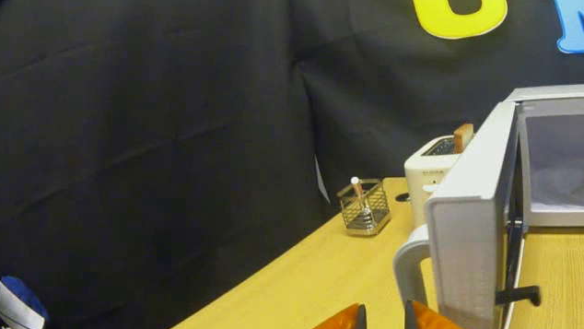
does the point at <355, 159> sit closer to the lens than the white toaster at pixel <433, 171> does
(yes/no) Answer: no
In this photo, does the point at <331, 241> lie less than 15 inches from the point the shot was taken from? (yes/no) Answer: no
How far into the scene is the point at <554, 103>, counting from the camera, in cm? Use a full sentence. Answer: The z-distance from the camera to the point at <554, 103> is 26.6 centimeters.
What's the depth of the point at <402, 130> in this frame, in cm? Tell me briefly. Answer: The point at <402, 130> is at a depth of 88.7 centimeters.
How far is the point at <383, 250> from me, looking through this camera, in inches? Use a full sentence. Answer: Measured from the camera, the point at <383, 250> is 20.2 inches away.
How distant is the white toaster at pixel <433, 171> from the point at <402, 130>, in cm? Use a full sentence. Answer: As the crow flies, the point at <402, 130> to the white toaster at pixel <433, 171> is 48.8 centimeters.
